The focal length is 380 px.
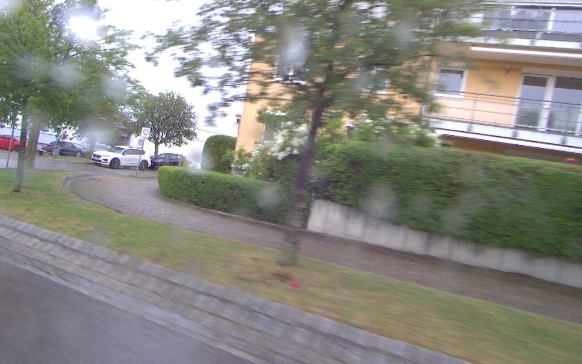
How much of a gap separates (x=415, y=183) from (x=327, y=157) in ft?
9.09

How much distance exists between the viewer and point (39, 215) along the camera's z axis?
665 centimetres

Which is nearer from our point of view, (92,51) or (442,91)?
(442,91)

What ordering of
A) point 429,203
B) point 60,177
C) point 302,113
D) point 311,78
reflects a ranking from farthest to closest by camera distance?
point 60,177, point 429,203, point 302,113, point 311,78

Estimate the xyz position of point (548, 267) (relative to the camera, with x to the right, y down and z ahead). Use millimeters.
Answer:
(5211, 1648, 7822)

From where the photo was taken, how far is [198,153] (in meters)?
57.9

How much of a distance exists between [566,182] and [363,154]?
393 centimetres

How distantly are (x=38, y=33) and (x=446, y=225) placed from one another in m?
8.84

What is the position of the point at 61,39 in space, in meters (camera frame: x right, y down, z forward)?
(-4.60, -2.75, 7.45)

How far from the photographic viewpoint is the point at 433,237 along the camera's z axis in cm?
873

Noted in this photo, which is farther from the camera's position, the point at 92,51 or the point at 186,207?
the point at 186,207

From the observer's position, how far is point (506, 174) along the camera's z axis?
27.3ft

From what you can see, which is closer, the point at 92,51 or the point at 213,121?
the point at 213,121

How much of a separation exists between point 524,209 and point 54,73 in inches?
392

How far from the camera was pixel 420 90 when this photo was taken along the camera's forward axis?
13.7ft

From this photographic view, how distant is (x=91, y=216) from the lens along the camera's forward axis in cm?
705

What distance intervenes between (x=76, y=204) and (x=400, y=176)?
7.35 m

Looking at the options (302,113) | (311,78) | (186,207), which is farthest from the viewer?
(186,207)

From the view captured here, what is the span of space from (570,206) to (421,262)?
2.84 m

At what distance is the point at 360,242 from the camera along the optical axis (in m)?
9.43

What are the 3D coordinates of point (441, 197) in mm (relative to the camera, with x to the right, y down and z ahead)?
(3288, 328, 8384)

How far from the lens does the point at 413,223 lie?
8.48m

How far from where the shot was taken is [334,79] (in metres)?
4.32
